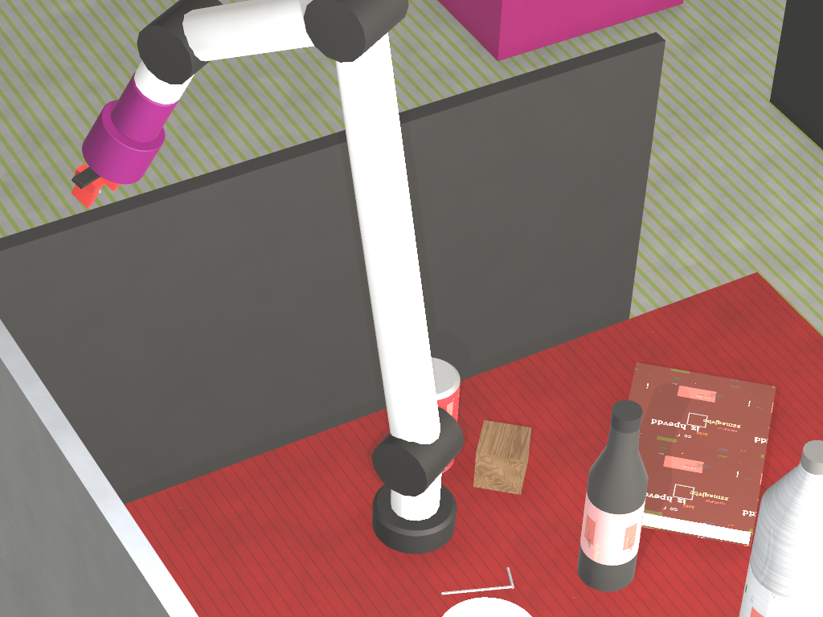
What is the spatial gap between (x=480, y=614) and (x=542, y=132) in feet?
2.338

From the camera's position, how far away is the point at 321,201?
2.907 meters

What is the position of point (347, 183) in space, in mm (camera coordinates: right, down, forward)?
(-74, -144, 2911)

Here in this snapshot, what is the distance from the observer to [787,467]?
2.753 m

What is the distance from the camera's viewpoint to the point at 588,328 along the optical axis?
3.308 m

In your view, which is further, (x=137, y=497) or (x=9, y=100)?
(x=9, y=100)

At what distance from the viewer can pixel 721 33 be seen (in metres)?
4.775

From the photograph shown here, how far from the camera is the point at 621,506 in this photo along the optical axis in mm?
2522

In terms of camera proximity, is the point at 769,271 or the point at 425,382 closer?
the point at 425,382

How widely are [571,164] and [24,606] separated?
0.983 m

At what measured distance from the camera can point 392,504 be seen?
2.628 m

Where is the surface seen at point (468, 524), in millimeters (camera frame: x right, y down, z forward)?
(61, 229, 2669)

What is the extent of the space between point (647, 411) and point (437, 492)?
0.970 ft

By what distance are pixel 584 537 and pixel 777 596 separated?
25.0 centimetres

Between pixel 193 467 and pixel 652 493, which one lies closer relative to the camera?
pixel 652 493

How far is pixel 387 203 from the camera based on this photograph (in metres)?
2.380

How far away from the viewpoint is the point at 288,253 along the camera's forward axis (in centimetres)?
293.1
